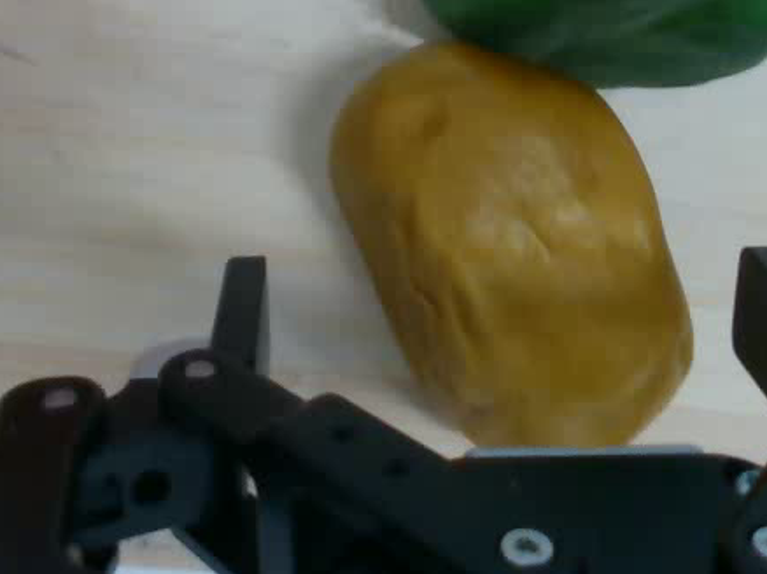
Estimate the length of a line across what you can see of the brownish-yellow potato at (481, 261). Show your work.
Physical size ≈ 5.8 cm
Endpoints: (382, 304), (651, 189)
Size in the image = √((651 - 382)² + (304 - 189)²) = 293 px
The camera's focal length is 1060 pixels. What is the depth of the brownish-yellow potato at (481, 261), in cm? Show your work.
Distance from the camera = focal length × physical size / size in the image = 1060 × 5.8 / 293 = 21.0 cm
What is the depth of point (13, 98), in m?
0.231
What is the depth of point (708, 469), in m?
0.114
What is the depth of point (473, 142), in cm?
20.3
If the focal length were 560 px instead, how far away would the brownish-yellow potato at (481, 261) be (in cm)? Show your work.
Distance from the camera = focal length × physical size / size in the image = 560 × 5.8 / 293 = 11.1 cm
